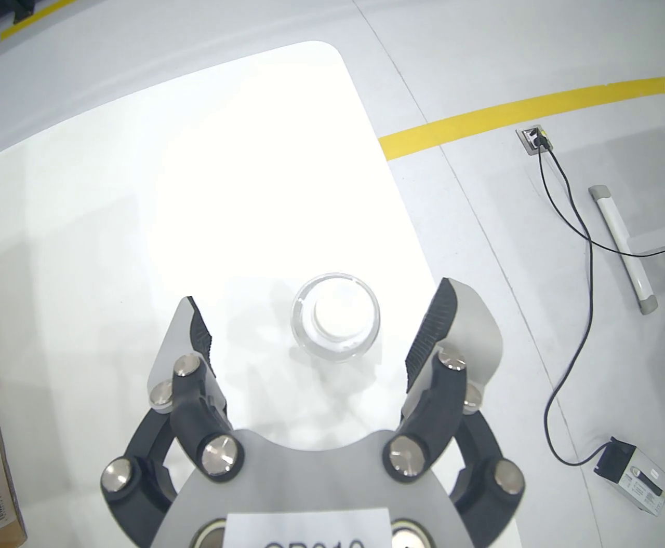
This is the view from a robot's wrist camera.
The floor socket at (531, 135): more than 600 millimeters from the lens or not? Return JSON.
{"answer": true}
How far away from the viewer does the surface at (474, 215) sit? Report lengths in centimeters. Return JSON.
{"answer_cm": 83.9}
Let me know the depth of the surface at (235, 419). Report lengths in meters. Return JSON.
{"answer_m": 0.189}
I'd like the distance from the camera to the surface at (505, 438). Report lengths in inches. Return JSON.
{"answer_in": 28.0}
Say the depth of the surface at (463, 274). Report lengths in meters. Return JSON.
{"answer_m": 0.797}
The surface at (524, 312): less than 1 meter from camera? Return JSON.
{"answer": true}
